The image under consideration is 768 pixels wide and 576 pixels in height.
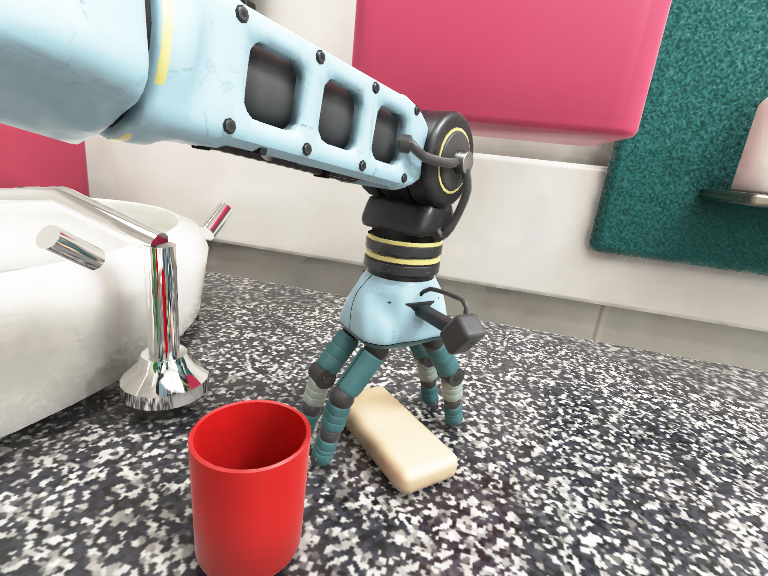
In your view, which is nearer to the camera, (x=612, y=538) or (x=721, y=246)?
(x=612, y=538)

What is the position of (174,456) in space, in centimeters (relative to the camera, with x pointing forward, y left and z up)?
(33.2, 16.1, -12.9)

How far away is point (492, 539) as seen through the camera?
11.38 inches

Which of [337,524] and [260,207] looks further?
[260,207]

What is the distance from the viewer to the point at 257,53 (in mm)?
181

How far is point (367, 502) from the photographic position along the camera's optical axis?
308 millimetres

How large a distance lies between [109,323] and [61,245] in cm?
13.5

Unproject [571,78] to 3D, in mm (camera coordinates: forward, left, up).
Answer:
(378, -164, 183)

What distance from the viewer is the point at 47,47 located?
0.351 ft

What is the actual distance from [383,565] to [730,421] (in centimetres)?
43.2

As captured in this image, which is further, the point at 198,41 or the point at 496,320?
the point at 496,320

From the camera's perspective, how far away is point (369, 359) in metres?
0.320

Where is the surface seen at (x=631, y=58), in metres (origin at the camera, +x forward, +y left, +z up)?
(0.364, -0.208, 0.193)

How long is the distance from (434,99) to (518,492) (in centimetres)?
34.8

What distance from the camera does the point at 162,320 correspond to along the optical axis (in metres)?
0.353

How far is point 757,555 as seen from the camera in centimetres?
30.0

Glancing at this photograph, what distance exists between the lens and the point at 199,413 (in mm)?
386

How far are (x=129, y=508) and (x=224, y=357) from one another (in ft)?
0.713

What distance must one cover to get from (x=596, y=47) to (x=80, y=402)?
54.3 cm

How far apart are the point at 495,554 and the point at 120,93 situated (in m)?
0.312

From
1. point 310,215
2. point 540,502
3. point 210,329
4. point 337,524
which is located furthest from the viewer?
point 310,215

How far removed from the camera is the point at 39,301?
0.317 m

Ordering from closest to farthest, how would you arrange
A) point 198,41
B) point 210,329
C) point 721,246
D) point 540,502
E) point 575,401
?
point 198,41
point 540,502
point 575,401
point 210,329
point 721,246
